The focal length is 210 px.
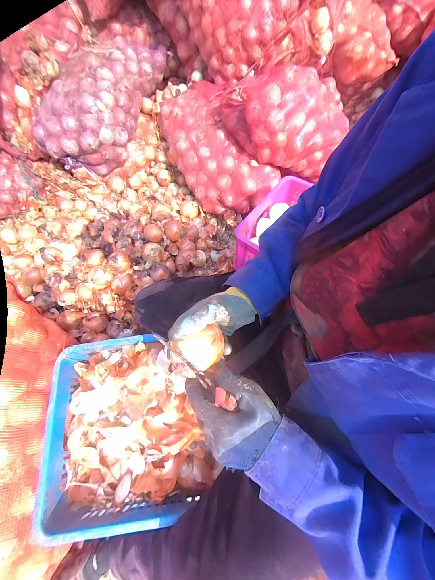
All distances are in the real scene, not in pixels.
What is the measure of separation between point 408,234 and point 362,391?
0.125 m

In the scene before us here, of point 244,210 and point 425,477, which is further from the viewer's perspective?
point 244,210

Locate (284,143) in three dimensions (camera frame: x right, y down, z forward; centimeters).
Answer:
(25.9, -56.6, 83.0)

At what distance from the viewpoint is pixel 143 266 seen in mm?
808

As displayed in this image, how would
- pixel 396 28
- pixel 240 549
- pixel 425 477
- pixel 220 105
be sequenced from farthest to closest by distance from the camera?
pixel 396 28 → pixel 220 105 → pixel 240 549 → pixel 425 477

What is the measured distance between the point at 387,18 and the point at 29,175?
2.078 metres

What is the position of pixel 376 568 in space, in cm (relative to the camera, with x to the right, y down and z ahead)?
(13.3, 23.3, 18.0)

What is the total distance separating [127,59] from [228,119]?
41.3 cm

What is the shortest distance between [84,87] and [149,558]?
1240 mm

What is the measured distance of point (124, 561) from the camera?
17.11 inches

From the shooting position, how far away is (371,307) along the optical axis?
186 mm

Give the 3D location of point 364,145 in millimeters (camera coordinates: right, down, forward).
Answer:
(147, -145, 215)

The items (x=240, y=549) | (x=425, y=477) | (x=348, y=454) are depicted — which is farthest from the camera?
(x=240, y=549)

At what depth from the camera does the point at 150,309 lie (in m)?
0.443

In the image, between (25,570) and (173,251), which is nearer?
(25,570)

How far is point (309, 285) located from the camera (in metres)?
0.261

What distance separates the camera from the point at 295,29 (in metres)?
1.037

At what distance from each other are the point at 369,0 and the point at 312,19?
0.386 meters

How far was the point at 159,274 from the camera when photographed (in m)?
0.781

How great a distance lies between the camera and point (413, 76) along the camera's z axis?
0.172m

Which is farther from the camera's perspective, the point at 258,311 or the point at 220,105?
the point at 220,105

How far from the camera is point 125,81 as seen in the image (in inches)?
30.80

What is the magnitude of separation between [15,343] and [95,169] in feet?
2.468
